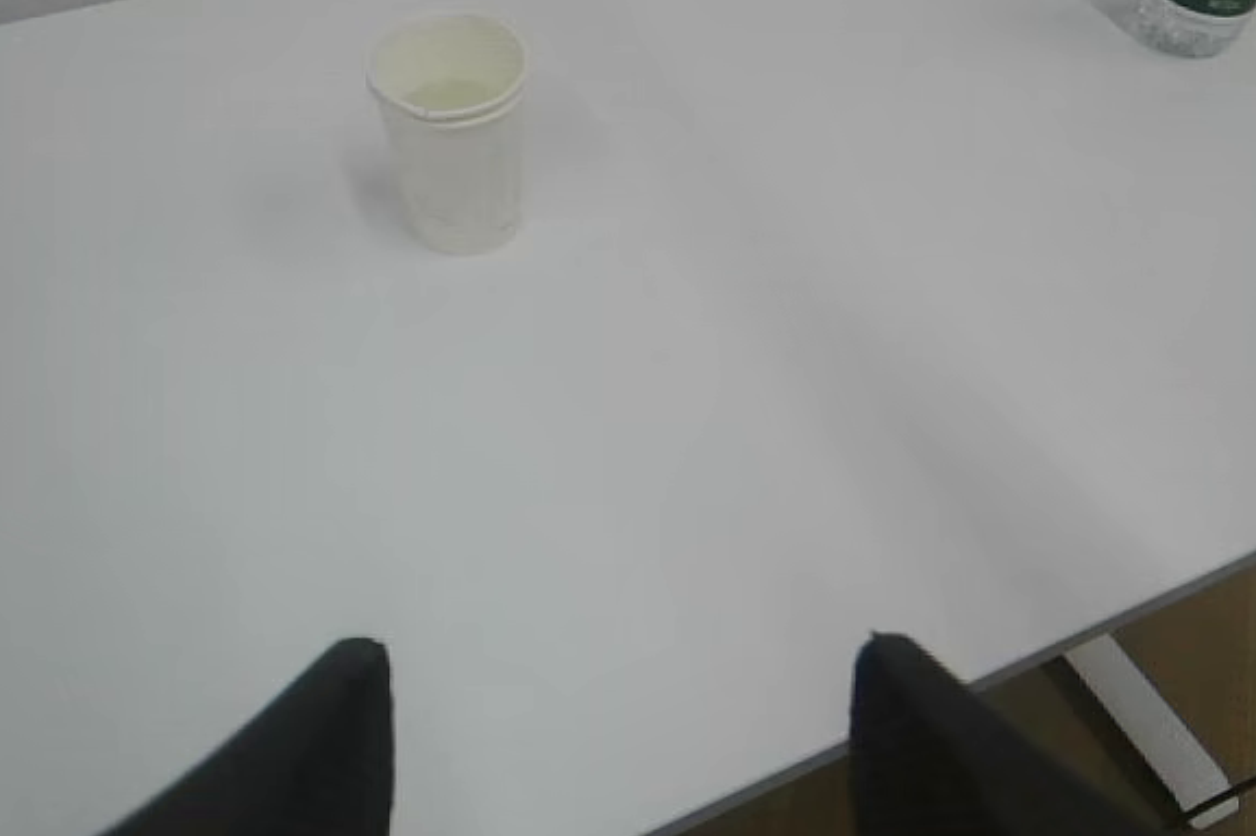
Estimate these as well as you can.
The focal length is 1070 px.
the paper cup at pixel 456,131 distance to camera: 440 mm
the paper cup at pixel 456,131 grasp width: 58 mm
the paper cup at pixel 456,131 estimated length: 103 mm
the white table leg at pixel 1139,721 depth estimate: 1130 mm
